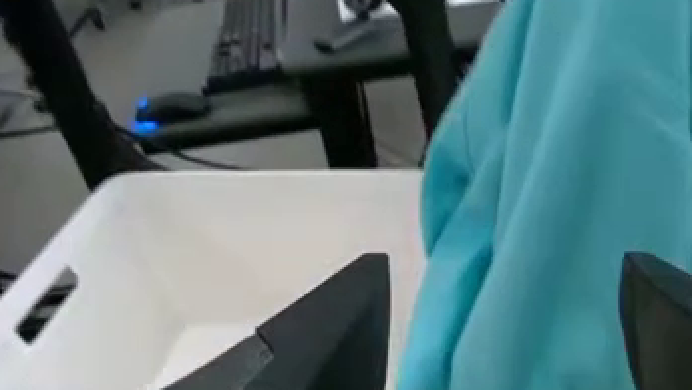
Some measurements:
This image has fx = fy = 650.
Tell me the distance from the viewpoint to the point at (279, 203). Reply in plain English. The camera sees the point at (279, 203) at a depth of 0.631 m.
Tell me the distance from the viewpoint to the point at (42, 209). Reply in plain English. The camera sees the point at (42, 209) at a depth of 2.686 m.
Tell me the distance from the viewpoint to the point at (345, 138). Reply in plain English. The camera sees the point at (345, 138) at a depth of 1.143 m.
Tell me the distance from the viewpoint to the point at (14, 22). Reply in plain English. The camera sees the point at (14, 22) at a depth of 0.607 m.
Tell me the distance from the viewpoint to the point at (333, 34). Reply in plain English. The camera sees the point at (333, 34) at a depth of 1.078 m.
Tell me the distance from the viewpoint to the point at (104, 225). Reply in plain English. The camera sees the point at (104, 225) at a depth of 0.645 m.
